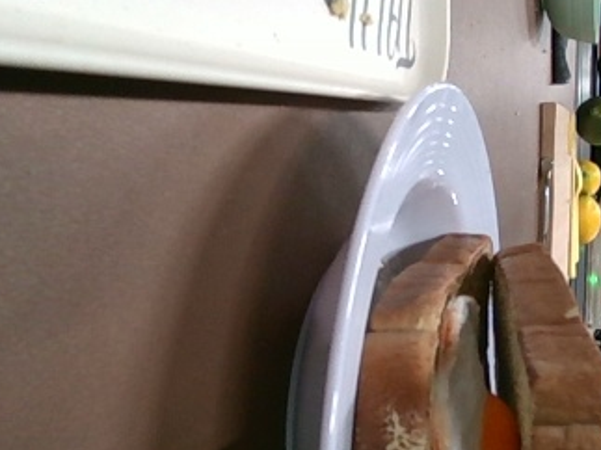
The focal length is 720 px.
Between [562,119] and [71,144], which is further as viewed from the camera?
[562,119]

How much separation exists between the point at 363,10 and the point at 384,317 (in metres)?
0.12

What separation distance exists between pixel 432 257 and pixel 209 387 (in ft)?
0.32

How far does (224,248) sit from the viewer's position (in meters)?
0.17

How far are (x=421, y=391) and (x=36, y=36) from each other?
11.0cm

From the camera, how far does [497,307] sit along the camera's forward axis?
0.781 ft

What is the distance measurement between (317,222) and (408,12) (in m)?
0.12

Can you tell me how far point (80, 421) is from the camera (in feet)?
0.43

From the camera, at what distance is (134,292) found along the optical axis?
0.476 ft

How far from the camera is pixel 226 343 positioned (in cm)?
17.5

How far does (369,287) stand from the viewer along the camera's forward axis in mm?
174

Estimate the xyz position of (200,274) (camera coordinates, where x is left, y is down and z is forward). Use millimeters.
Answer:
(22, 11, 165)

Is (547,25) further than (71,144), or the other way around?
(547,25)

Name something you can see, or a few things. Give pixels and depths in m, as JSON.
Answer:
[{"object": "egg-topped slice", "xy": [399, 376], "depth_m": 0.172}, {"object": "top slice", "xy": [546, 356], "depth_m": 0.176}, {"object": "egg", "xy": [497, 443], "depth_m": 0.198}]

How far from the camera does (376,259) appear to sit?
17.8 centimetres

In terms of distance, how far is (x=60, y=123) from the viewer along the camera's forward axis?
0.13 metres

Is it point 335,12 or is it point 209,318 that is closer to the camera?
point 209,318

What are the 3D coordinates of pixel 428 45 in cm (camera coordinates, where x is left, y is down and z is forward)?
(-5.7, -8.0, 32.2)
